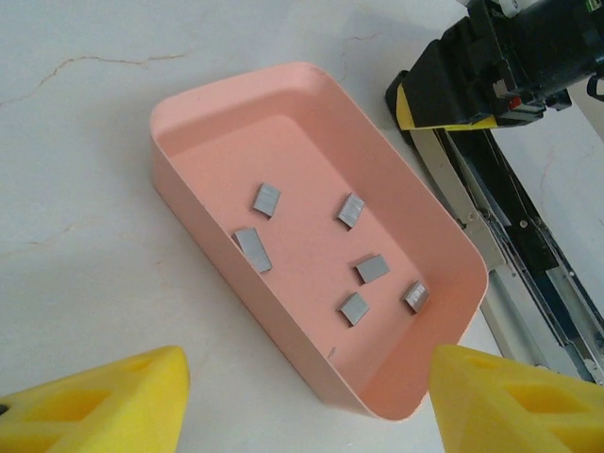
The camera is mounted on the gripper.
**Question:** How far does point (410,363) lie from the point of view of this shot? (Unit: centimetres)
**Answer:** 19.3 cm.

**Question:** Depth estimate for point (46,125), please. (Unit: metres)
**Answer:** 0.184 m.

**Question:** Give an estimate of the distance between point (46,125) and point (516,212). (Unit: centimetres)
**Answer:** 33.9 cm.

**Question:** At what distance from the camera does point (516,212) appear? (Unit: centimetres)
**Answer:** 31.5 cm.

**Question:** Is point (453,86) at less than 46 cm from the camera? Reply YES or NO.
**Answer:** YES.

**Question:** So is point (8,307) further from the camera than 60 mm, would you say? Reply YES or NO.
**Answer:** YES.

